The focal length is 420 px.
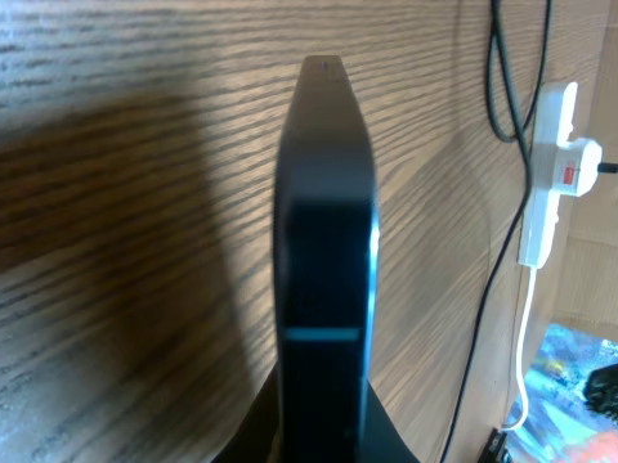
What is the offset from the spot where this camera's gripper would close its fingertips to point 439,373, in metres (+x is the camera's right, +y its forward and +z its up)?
(0.106, 0.247, -0.084)

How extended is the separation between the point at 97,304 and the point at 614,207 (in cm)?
88.8

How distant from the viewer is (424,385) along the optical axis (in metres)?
0.316

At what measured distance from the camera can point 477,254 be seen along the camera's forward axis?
35.1cm

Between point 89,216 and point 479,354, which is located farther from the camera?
point 479,354

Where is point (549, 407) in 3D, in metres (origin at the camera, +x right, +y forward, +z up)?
(0.595, 1.006, -0.435)

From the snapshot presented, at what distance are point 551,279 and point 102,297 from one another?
0.808 meters

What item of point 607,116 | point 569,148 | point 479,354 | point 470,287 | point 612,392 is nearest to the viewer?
point 612,392

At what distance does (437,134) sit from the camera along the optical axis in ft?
0.802

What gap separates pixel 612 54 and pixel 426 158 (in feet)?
2.181

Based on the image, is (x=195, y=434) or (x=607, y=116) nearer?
(x=195, y=434)

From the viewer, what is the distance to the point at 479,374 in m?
0.453

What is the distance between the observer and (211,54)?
0.120 m

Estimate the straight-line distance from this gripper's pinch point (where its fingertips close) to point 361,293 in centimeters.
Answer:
5.3

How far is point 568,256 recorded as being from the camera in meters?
0.825

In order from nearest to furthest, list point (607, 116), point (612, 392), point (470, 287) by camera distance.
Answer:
point (612, 392)
point (470, 287)
point (607, 116)

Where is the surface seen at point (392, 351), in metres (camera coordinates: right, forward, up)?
(0.051, 0.256, -0.074)

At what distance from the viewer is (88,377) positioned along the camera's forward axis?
11.1 centimetres

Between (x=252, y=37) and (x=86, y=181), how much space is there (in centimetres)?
6.6

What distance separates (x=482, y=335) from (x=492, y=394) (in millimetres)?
164

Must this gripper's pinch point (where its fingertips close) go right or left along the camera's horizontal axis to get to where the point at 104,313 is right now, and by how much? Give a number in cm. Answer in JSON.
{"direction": "left", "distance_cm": 5.6}

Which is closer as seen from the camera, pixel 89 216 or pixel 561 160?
pixel 89 216

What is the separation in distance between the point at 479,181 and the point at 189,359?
0.263m

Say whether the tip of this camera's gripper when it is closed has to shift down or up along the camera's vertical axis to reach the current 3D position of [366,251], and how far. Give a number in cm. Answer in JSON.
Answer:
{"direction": "up", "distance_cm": 3.2}

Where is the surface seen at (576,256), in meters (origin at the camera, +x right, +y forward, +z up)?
(0.536, 0.816, -0.050)

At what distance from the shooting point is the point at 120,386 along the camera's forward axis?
0.119m

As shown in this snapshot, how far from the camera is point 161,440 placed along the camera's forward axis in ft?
0.438
